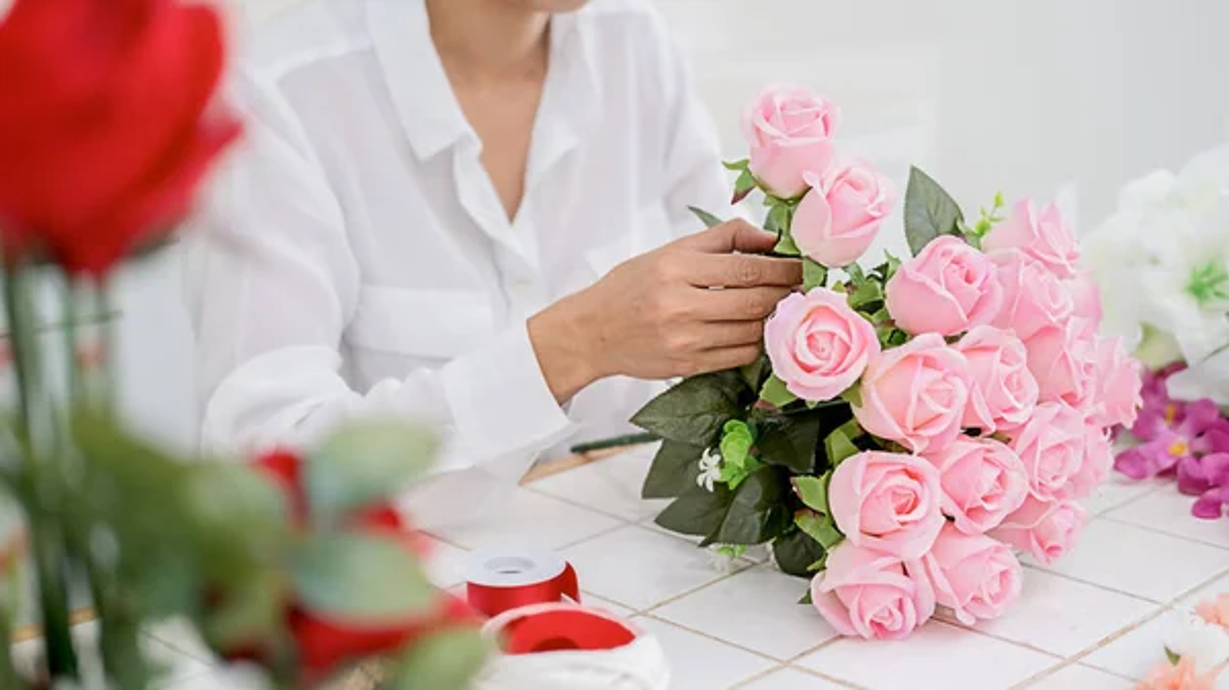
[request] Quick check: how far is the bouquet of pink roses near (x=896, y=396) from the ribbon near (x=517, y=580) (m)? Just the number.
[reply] 0.22
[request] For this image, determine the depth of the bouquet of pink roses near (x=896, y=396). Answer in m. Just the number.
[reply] 1.28
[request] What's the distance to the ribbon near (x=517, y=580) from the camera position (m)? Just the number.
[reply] 1.27
